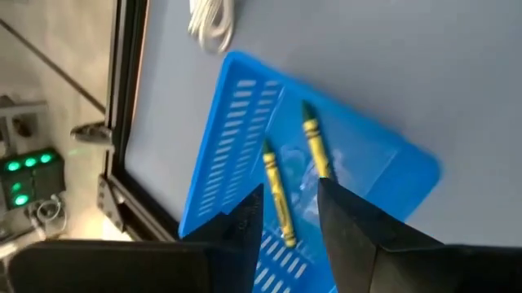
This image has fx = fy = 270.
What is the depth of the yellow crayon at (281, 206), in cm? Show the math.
Actual span: about 8.7 cm
Edge pixels: (265, 141), (291, 247)
Span in the image = sqrt((291 - 265)^2 + (247 - 141)^2) = 109 px
Distance = focal length * actual span / span in the image = 270 * 8.7 / 109 = 21.6 cm
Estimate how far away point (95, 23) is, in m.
1.601
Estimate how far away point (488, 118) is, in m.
0.130
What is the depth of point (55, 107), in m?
2.256
